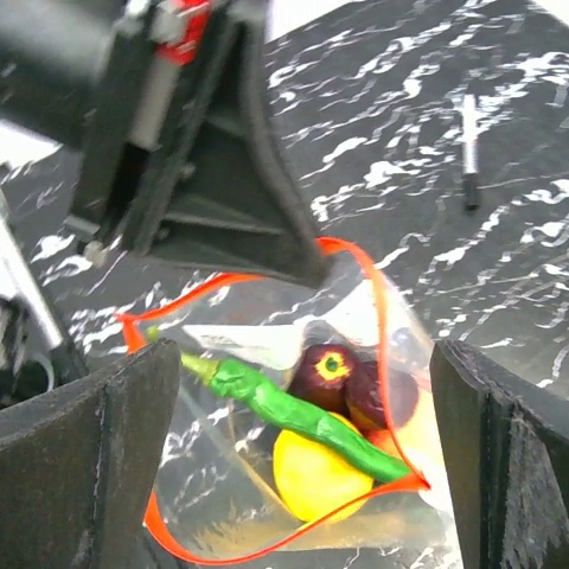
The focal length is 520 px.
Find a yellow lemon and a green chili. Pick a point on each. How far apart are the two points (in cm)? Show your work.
Yellow lemon: pixel (320, 474), depth ≈ 33.4 cm
Green chili: pixel (305, 410), depth ≈ 32.6 cm
Offset across the image ≈ 4.5 cm
Depth offset = 33.4 − 32.6 = 0.8 cm
Total distance = √(offset across the image² + depth offset²) = √(4.5² + 0.8²) = 4.6 cm
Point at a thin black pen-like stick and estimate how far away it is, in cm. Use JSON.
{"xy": [468, 152], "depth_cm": 56.5}
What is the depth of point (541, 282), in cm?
49.6
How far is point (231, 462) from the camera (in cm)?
43.0
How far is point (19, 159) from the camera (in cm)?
59.1
